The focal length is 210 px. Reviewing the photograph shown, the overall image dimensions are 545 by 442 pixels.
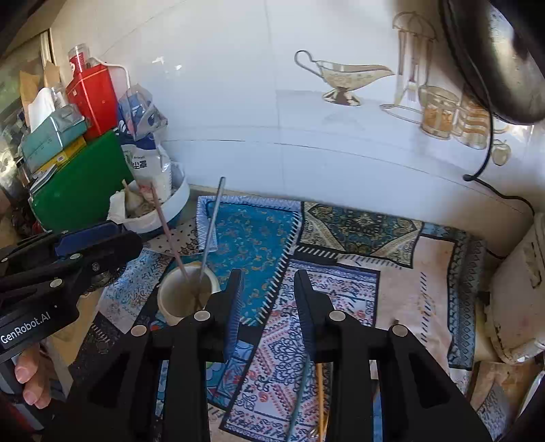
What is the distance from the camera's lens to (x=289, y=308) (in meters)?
0.316

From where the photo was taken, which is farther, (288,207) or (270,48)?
(288,207)

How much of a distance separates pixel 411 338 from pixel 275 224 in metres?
0.388

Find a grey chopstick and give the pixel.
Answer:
(213,221)

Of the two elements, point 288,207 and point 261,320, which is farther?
point 288,207

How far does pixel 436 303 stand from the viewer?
0.883 ft

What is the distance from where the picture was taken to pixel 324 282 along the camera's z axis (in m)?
0.339

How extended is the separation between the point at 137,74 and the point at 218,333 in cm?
49.9

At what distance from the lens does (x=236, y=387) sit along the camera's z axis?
23.6 centimetres

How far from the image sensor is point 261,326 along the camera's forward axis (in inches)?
11.85

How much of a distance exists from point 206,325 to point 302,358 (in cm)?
25.6

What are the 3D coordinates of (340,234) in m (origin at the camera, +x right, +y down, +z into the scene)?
(0.148, 0.020, 0.401)

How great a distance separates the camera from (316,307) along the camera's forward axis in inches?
3.29

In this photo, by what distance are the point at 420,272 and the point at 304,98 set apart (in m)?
0.370

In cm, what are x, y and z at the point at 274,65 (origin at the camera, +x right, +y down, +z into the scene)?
(1.1, -22.5, 23.5)

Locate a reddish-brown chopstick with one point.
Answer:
[167,231]

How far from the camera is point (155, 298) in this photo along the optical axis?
0.348 metres

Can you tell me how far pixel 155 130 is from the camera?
292 mm

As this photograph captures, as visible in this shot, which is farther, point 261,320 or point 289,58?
point 261,320

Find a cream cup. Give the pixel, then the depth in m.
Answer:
(177, 294), 0.279 m
